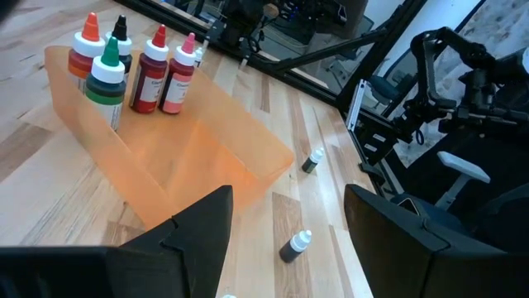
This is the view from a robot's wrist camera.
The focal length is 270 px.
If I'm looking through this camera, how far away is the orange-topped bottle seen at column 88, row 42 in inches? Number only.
10.7
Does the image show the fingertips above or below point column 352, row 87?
below
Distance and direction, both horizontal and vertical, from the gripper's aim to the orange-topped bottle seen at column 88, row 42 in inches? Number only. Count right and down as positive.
-7.6, -2.7
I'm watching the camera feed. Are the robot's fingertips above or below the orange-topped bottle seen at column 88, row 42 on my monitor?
below
